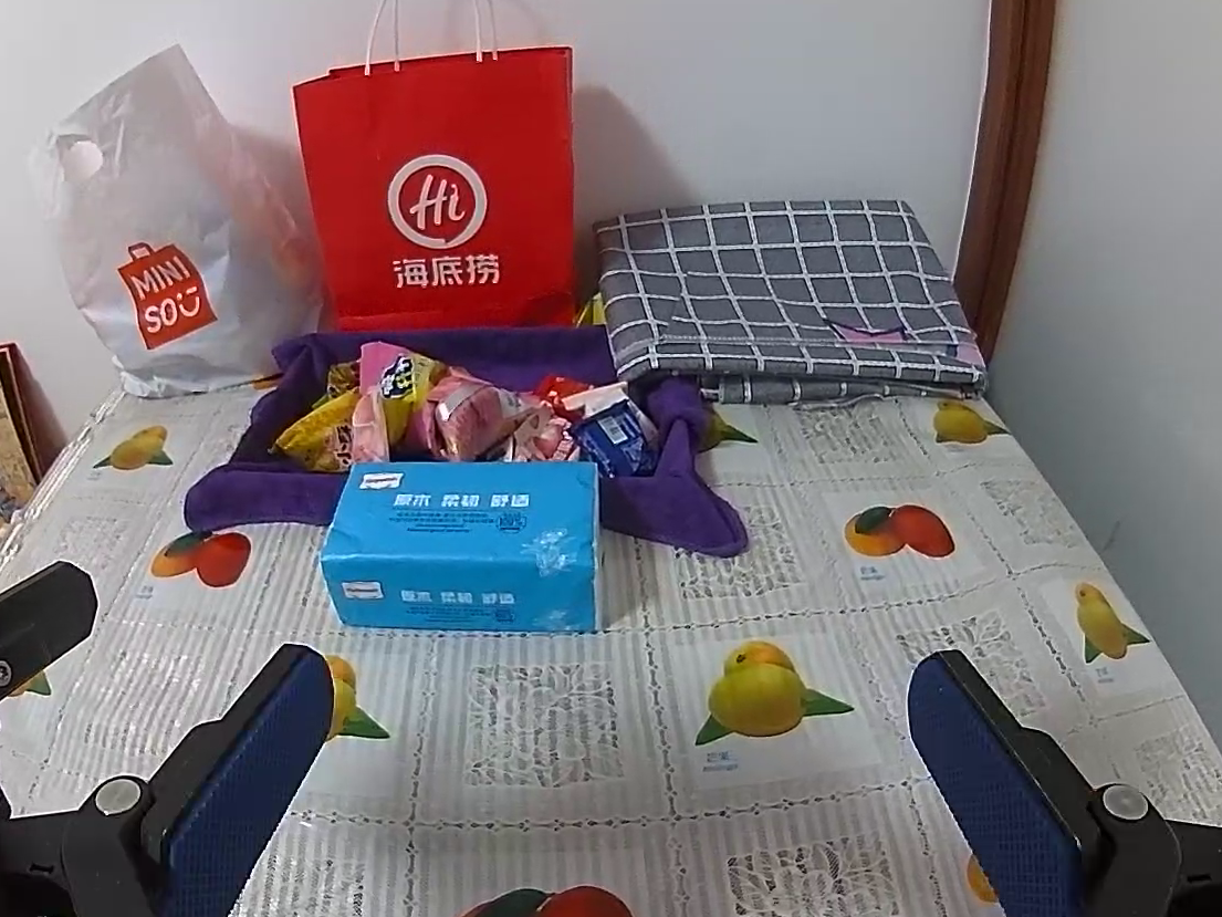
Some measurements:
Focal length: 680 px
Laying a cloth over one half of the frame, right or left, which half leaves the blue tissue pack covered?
left
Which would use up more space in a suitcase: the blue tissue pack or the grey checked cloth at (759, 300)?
the grey checked cloth
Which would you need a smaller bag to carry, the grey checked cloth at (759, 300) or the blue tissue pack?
the blue tissue pack
